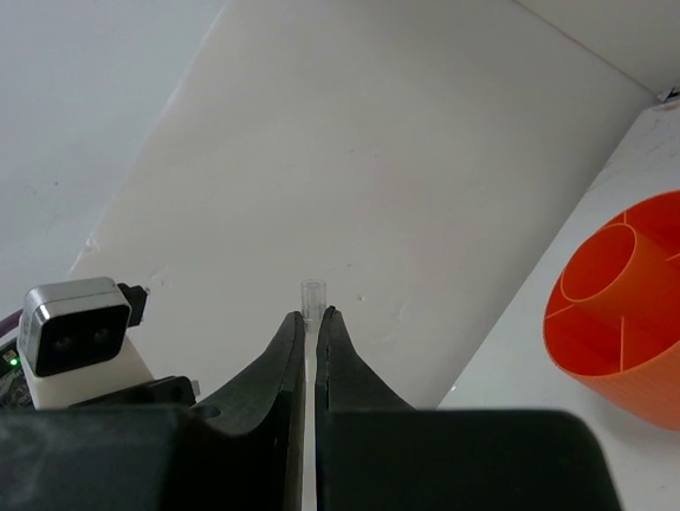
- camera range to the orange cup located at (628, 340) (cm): 28.7
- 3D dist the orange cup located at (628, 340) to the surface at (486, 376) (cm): 31.8
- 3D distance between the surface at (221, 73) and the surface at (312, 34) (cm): 13.6
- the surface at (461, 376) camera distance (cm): 64.4
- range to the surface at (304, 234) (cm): 66.7
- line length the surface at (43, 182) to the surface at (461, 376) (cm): 65.4
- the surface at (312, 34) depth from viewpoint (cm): 64.0
